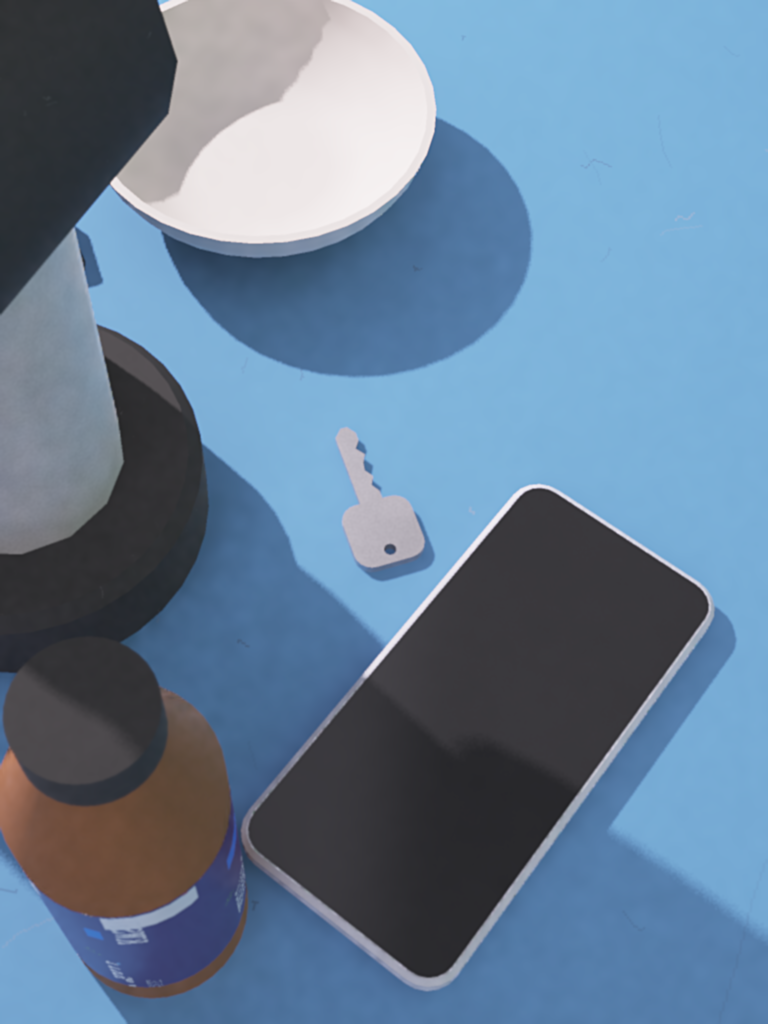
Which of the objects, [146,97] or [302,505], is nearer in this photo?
[146,97]

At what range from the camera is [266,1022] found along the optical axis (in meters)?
0.40

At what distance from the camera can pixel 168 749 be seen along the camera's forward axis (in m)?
0.30

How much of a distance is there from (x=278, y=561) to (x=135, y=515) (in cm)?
5.4

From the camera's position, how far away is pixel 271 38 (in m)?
0.55

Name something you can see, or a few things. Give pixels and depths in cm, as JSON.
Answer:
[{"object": "bowl", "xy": [280, 126], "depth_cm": 54.6}, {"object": "phone", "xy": [477, 735], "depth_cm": 42.8}]

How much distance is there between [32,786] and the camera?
0.29 meters

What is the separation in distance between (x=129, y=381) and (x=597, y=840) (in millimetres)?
196

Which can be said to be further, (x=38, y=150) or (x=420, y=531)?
(x=420, y=531)

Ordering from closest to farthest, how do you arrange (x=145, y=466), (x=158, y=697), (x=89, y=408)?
(x=158, y=697), (x=89, y=408), (x=145, y=466)

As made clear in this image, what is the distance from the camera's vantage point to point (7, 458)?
1.245 feet

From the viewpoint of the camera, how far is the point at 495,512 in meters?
0.47

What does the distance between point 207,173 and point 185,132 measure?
21 millimetres

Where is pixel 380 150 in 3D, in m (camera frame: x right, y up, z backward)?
(-0.001, 0.131, -0.534)

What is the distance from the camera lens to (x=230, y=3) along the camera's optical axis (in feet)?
1.77

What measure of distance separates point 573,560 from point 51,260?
0.19m

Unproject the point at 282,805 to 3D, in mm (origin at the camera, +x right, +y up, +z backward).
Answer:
(-29, -83, -416)

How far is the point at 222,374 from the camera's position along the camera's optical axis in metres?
0.50
